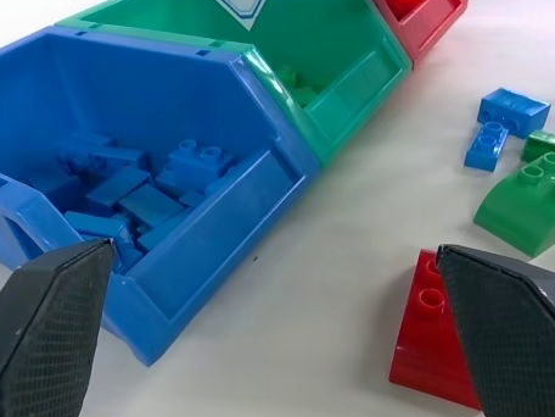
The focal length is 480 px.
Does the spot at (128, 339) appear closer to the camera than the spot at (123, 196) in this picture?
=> Yep.
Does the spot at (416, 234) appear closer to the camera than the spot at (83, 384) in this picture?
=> Nope.
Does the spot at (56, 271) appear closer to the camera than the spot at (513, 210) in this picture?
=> Yep.
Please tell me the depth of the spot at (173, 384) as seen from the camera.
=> 18.5 centimetres.
